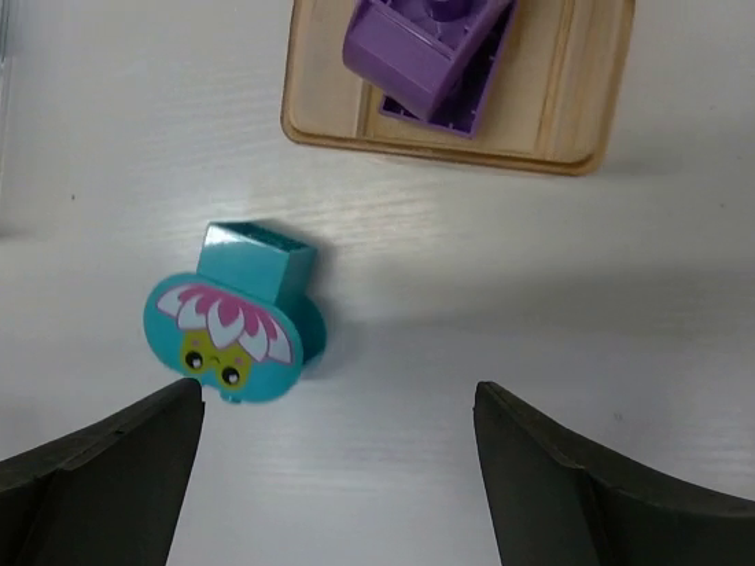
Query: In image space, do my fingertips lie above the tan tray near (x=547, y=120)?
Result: no
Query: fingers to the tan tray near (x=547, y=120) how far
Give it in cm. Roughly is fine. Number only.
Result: 12
